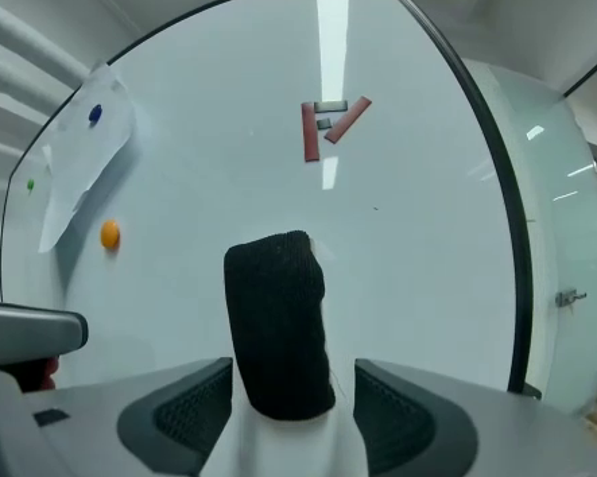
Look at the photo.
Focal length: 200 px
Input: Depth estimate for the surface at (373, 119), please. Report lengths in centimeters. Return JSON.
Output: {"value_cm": 14.7}
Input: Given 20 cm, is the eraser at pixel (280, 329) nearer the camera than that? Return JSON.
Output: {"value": true}
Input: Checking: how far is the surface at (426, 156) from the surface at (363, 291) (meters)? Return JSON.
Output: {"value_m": 0.112}
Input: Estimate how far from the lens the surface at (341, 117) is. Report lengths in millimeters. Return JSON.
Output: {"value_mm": 151}
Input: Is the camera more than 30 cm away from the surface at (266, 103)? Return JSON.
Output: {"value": false}
